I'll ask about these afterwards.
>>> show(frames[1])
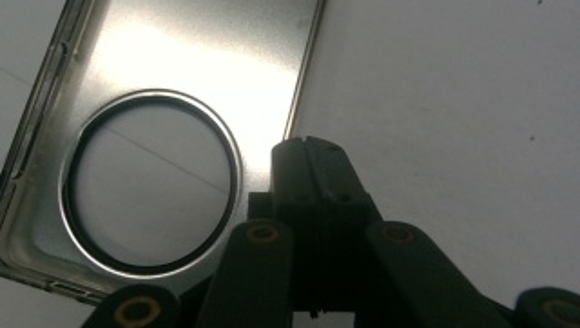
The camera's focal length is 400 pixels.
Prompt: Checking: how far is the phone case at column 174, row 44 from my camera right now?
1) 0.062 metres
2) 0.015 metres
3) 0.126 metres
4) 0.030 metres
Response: 3

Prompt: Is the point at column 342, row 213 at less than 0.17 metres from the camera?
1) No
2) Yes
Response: 2

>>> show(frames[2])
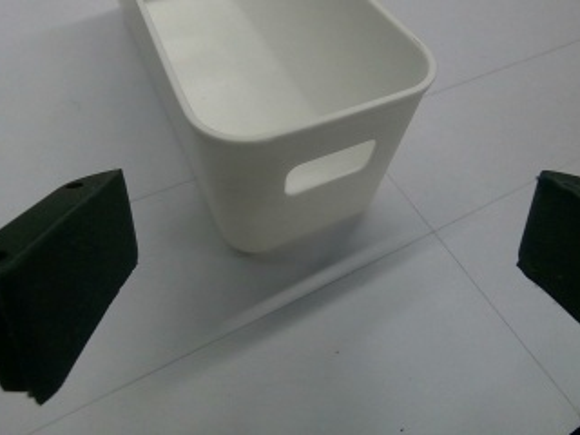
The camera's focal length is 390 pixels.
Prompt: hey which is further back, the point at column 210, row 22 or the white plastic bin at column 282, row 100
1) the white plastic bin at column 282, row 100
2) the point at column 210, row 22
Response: 2

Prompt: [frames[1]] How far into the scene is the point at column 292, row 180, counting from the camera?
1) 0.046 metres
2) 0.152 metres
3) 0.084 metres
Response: 3

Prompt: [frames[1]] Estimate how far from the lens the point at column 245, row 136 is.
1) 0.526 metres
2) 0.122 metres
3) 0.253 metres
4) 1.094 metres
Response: 2

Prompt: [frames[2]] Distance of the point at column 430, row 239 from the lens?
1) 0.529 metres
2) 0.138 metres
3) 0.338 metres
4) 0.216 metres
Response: 4

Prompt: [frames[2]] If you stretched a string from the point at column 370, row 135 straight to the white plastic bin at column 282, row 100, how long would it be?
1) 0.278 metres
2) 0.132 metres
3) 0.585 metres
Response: 2

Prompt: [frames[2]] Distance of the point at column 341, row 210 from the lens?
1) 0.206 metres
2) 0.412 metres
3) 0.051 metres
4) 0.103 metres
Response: 1

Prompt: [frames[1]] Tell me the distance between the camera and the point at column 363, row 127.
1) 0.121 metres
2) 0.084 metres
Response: 1

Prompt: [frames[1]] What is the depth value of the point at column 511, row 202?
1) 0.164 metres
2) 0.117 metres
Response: 2

